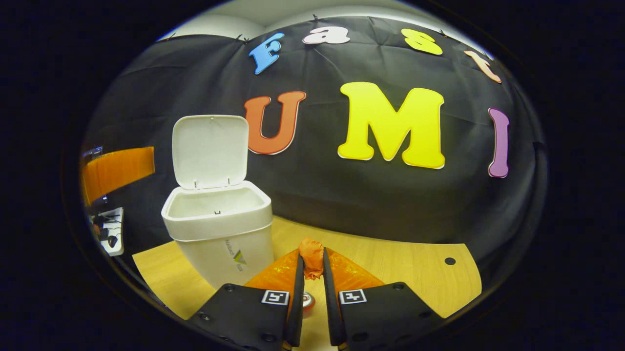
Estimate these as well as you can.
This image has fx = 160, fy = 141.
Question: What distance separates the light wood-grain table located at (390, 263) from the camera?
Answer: Roughly 40 cm.

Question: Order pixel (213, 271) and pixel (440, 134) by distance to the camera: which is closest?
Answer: Going with pixel (213, 271).

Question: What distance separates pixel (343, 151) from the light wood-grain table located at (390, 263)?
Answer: It's about 46 cm.

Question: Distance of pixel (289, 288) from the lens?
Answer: 7 cm from the camera.

